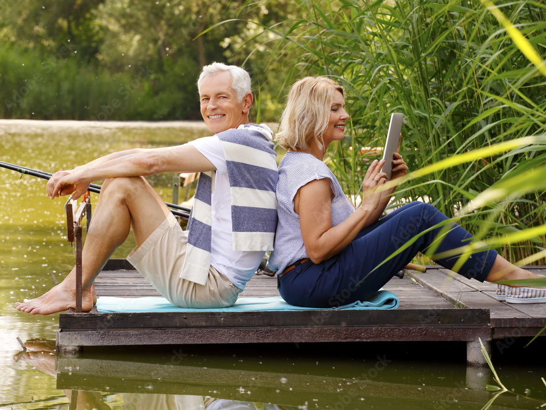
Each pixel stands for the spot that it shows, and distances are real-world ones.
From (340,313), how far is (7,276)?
10.7ft

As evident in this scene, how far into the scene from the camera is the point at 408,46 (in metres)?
7.18

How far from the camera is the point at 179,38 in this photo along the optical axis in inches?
2415

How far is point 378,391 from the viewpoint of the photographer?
16.8 feet

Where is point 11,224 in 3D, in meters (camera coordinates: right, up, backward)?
(-2.09, -0.16, -11.93)

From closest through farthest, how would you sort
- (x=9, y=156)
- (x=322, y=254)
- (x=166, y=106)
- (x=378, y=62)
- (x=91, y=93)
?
(x=322, y=254) < (x=378, y=62) < (x=9, y=156) < (x=91, y=93) < (x=166, y=106)

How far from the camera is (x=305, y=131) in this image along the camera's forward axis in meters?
5.22

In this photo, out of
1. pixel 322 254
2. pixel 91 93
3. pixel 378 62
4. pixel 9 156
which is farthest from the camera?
pixel 91 93

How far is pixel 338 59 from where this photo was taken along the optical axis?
7.73 metres

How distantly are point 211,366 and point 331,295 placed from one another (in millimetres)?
524

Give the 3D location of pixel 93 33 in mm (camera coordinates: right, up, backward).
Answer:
(-7638, 7299, -63502)

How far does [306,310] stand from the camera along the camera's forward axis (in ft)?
17.6

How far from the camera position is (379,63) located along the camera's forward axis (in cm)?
724

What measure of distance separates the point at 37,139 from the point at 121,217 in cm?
2504

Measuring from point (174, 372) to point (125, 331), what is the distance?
23 centimetres

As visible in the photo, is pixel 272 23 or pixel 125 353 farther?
pixel 272 23

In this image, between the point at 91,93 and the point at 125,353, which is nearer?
the point at 125,353

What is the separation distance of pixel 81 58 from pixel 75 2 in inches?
136

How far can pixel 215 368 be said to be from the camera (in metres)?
5.44

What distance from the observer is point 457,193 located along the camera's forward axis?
6614mm

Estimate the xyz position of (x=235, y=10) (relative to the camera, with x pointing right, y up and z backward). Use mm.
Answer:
(-1520, 7901, -60476)

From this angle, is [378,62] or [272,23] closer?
[378,62]

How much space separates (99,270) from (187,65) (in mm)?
58225
